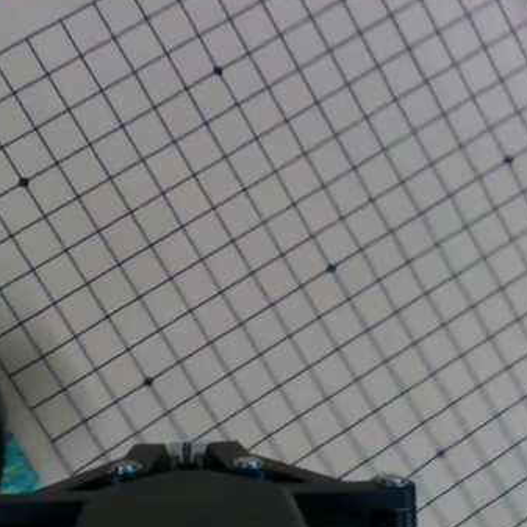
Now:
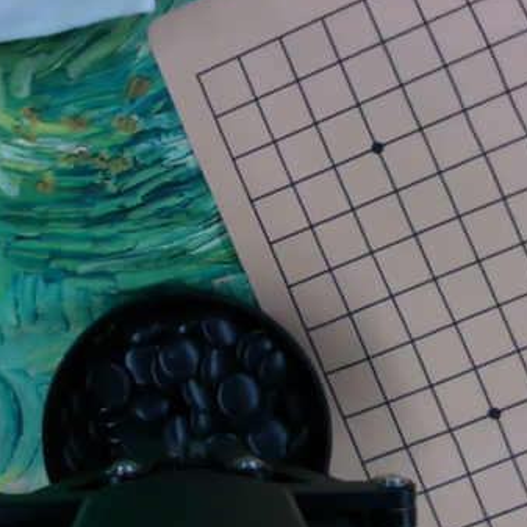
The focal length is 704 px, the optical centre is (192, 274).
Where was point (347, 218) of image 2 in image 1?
[8, 244]
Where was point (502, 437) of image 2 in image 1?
[157, 399]
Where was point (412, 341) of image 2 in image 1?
[75, 337]
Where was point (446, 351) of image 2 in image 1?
[104, 340]
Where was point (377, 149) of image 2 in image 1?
[24, 183]
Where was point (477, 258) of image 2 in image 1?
[118, 262]
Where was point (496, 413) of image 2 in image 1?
[149, 381]
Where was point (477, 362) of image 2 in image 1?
[129, 344]
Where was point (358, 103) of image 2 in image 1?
[2, 146]
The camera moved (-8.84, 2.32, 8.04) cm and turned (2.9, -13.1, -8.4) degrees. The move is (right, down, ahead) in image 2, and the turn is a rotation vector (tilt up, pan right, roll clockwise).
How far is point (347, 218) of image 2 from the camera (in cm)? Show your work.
Match in image 1: (8, 244)
Lens distortion: small
Without the rotation = (8, 244) rotated by (-2.9, 13.1, 8.4) degrees = (176, 266)
Shift in x = 176 - 347 = -171 px
Pixels from centre = 176 - 192 = -16 px
Depth = (focal length · move right - pixels from centre · move ahead) / shift = (704 · (-8.84) - (-16) · 8.04) / (-171) = (-6223.36 - (-128.64)) / (-171) = -6094.72 / (-171) = 35.6 cm
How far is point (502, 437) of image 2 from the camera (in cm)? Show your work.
Match in image 1: (157, 399)
Lens distortion: small
Without the rotation = (157, 399) rotated by (-2.9, 13.1, 8.4) degrees = (298, 443)
Shift in x = 298 - 502 = -204 px
Pixels from centre = 298 - 192 = 106 px
Depth = (focal length · move right - pixels from centre · move ahead) / shift = (704 · (-8.84) - 106 · 8.04) / (-204) = (-6223.36 - 852.24) / (-204) = -7075.6 / (-204) = 34.7 cm
